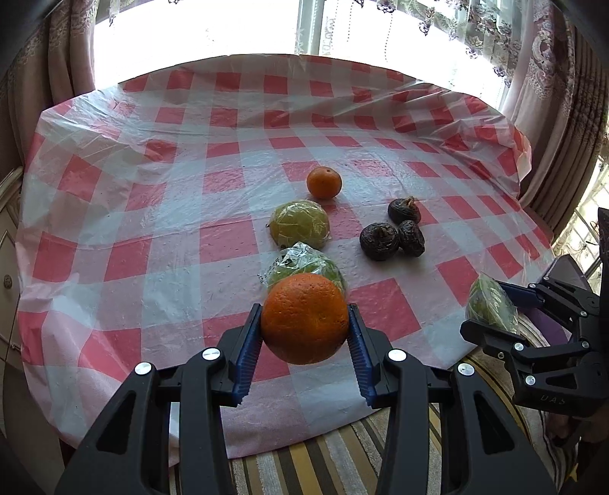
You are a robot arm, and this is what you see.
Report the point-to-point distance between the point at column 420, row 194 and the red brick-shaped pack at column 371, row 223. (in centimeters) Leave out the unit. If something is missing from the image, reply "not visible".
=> not visible
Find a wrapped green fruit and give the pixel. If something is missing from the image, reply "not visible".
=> column 305, row 265
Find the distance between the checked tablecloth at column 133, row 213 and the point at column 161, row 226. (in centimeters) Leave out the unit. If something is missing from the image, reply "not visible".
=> 6.0
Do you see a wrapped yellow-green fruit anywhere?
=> yes
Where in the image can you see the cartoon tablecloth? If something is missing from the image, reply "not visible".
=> not visible
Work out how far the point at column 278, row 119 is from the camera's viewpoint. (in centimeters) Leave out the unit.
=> 44.5
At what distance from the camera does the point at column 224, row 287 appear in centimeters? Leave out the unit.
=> 18.7
